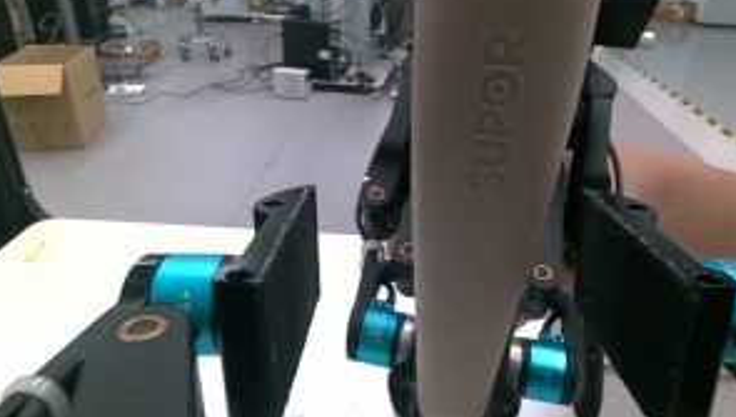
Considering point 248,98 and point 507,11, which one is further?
point 248,98

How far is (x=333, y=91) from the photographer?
3251 millimetres

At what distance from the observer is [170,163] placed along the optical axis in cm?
230.7

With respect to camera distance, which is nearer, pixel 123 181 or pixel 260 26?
pixel 123 181

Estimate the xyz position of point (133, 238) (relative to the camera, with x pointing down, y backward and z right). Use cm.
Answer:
(3.4, -62.8, -26.5)

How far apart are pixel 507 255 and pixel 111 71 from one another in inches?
149.70

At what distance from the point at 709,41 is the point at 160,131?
4.89 metres

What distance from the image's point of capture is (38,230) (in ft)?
2.11

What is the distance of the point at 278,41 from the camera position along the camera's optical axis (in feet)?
12.99

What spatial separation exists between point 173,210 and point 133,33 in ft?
8.26

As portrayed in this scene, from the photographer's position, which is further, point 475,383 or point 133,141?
point 133,141

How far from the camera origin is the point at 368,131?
2.71 metres

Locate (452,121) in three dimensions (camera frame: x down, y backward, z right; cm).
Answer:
(-1.2, -7.4, 1.2)

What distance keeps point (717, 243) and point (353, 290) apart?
0.35 metres

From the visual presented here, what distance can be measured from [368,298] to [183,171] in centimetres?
223.5

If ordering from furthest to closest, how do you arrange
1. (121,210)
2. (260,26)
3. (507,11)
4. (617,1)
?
1. (260,26)
2. (121,210)
3. (617,1)
4. (507,11)

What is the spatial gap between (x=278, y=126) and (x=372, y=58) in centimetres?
112.3

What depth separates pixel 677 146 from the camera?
2694 mm

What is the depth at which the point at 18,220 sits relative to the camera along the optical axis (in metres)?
1.32

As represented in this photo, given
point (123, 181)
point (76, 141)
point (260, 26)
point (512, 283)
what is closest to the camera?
point (512, 283)

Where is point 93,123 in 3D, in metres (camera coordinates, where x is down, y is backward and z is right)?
(-0.389, -2.529, -1.252)

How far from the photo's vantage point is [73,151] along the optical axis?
94.40 inches

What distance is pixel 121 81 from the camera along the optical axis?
10.799 ft
